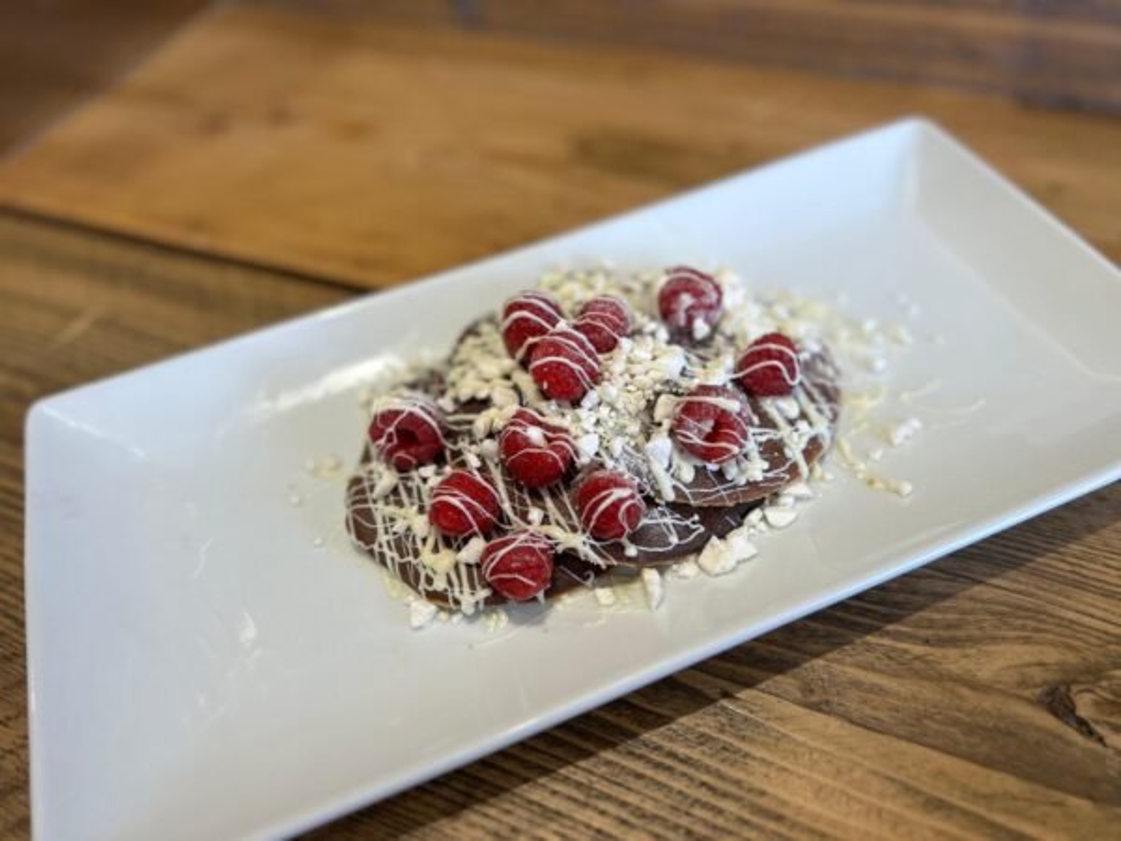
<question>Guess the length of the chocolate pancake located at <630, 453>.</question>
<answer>about 14.0cm</answer>
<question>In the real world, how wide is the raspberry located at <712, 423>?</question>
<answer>about 2.2cm</answer>
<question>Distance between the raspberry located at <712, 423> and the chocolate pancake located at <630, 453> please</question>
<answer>about 2.4cm</answer>
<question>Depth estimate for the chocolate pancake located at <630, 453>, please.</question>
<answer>about 42.1cm</answer>
